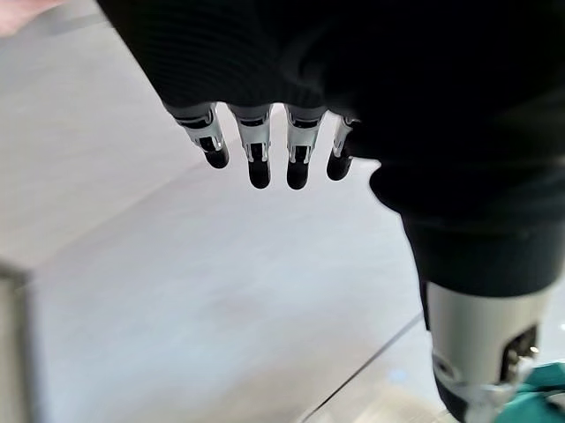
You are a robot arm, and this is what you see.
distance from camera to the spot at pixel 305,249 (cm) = 88
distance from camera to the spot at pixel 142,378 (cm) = 72
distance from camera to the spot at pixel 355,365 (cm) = 73
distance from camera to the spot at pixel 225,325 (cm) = 78
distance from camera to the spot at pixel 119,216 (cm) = 96
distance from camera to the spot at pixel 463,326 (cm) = 7
